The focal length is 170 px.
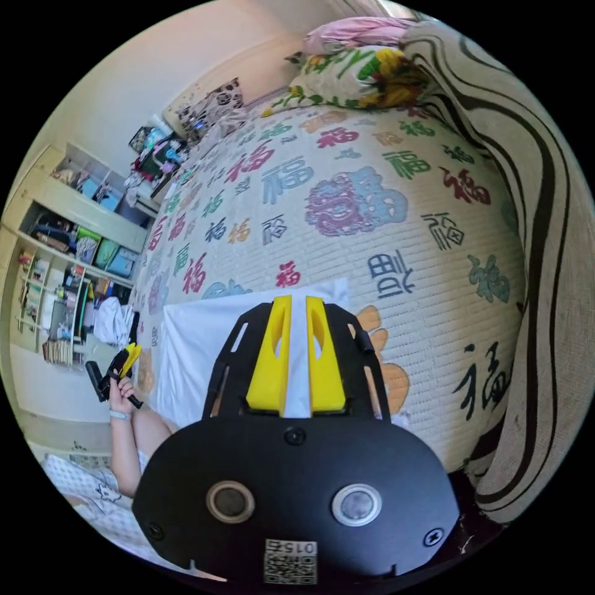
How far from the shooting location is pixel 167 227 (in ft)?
2.13

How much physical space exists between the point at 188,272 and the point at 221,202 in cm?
23.6

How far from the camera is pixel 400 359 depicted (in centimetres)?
19.4

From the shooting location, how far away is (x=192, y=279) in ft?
1.35

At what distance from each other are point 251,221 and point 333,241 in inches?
8.22

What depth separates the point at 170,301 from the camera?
44.7 centimetres

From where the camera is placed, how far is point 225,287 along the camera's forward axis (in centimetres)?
34.4

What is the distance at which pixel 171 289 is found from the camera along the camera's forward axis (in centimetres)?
46.0

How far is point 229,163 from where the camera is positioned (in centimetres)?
56.0

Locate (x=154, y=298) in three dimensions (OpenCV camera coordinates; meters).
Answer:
(-0.531, -0.014, 0.513)

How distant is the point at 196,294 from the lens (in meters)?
0.39

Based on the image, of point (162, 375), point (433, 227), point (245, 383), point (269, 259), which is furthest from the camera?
point (162, 375)

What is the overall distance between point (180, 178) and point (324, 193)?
50.80 inches

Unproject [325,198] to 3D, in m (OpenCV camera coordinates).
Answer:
(0.051, -0.201, 0.301)

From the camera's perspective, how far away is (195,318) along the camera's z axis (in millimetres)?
369

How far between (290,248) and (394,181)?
24.3cm

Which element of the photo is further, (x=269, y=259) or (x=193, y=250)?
(x=193, y=250)

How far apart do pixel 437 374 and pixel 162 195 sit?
2284mm

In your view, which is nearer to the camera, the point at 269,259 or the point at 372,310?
the point at 372,310

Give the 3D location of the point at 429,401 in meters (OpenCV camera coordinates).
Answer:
(0.168, 0.127, 0.162)

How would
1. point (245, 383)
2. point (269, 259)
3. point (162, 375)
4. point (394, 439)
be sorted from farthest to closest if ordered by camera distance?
point (162, 375)
point (269, 259)
point (245, 383)
point (394, 439)

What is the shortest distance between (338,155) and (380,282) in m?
0.34
